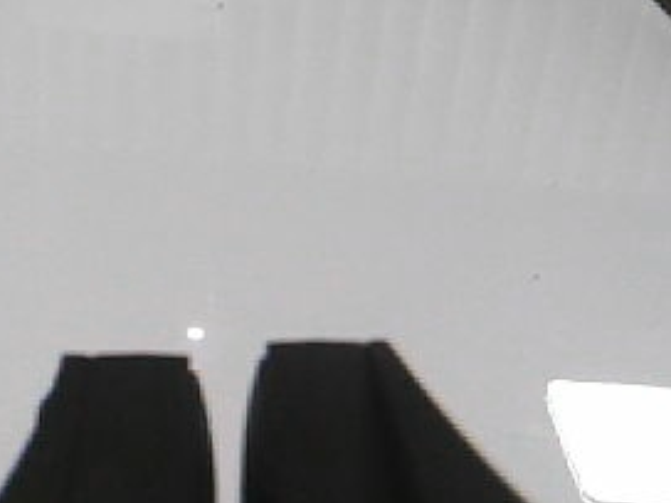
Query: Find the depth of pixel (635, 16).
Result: About 80.4 centimeters from the camera.
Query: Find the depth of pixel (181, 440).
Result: About 10.4 centimeters from the camera.
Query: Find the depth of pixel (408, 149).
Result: About 60.0 centimeters from the camera.
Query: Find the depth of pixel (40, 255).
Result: About 47.6 centimeters from the camera.
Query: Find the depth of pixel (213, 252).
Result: About 49.6 centimeters from the camera.
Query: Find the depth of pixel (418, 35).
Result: About 73.2 centimeters from the camera.
